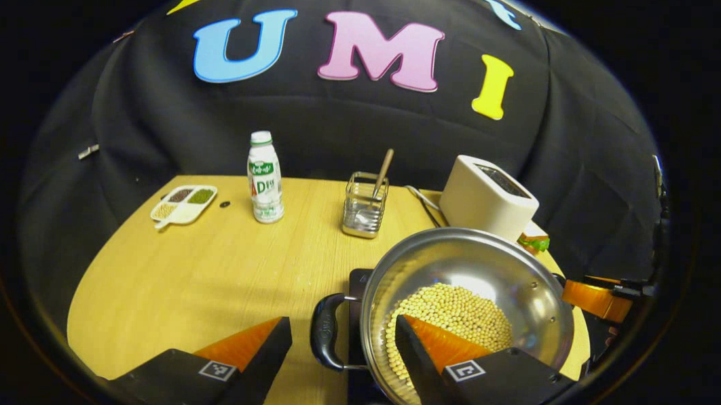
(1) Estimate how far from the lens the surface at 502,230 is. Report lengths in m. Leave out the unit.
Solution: 0.339
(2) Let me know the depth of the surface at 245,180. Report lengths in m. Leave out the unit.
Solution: 0.579
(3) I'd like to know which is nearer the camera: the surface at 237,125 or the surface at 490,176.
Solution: surface at 490,176
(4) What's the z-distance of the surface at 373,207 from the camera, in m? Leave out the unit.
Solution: 0.390
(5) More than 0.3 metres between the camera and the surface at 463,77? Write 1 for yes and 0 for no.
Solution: 1
